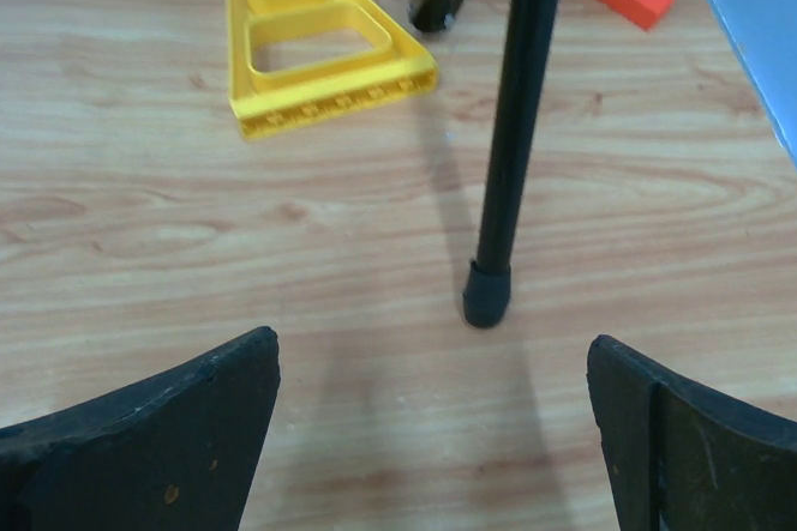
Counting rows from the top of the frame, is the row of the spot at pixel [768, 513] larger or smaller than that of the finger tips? larger
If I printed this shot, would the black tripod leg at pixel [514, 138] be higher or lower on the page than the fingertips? higher
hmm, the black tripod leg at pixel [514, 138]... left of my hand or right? right
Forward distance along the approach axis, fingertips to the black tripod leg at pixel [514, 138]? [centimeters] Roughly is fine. 5 centimeters
